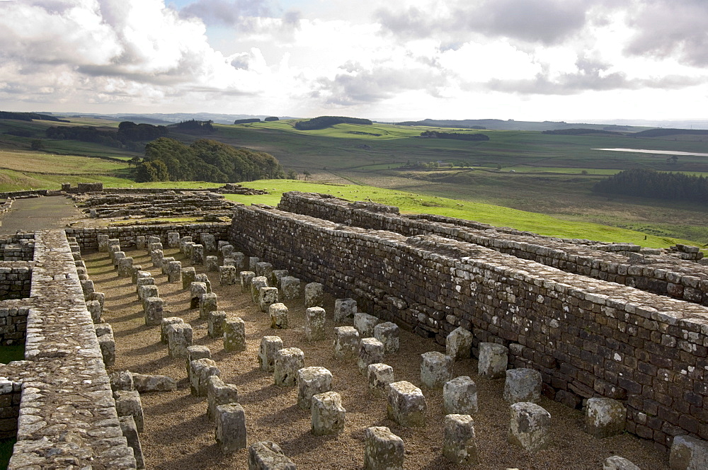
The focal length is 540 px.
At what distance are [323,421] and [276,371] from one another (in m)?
2.01

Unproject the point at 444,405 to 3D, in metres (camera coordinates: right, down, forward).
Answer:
(1.39, 2.62, 8.38)

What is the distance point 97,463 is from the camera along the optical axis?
17.8ft

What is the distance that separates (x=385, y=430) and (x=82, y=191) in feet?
137

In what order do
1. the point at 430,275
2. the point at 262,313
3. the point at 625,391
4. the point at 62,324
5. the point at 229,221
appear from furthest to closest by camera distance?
the point at 229,221 > the point at 262,313 > the point at 430,275 > the point at 62,324 > the point at 625,391

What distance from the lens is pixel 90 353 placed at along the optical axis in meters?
8.25

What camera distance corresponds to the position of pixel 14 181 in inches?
1919

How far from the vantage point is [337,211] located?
20.8m

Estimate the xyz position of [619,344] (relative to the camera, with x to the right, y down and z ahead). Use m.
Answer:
(3.81, 1.57, 7.84)

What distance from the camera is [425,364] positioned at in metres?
9.45

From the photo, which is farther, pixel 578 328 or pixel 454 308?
pixel 454 308

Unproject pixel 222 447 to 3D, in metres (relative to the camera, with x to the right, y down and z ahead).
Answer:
(-1.72, 2.79, 7.14)

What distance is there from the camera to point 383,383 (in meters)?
8.85

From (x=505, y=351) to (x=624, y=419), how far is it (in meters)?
2.28

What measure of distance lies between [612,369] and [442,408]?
8.35 ft

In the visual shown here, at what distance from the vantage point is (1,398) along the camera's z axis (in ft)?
23.7

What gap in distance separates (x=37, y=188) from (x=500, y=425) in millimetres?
51054

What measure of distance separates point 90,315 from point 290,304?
541 centimetres

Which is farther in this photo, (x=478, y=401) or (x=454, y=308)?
(x=454, y=308)

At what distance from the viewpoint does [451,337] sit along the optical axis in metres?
10.3

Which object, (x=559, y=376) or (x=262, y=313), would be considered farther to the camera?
(x=262, y=313)

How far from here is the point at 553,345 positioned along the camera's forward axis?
8875 millimetres

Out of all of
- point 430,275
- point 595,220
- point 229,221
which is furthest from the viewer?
point 595,220
